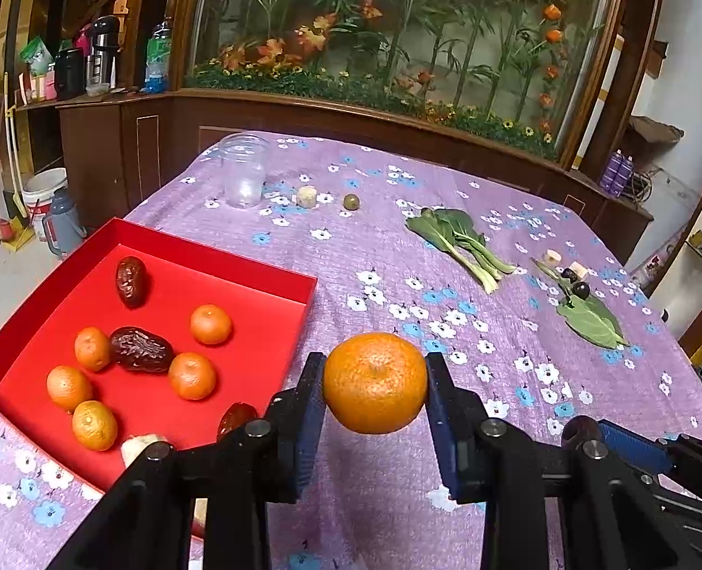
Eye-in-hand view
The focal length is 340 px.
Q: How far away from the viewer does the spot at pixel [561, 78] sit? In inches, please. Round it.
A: Close to 45 inches.
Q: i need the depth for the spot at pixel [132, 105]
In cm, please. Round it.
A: Close to 107 centimetres.
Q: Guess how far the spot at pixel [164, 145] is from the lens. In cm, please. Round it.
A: The spot at pixel [164, 145] sits about 130 centimetres away.
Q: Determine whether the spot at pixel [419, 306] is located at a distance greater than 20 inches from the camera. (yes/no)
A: No.
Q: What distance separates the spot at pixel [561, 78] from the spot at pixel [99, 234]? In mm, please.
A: Estimated: 1746 millimetres.
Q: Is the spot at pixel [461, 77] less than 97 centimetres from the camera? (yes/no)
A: No.
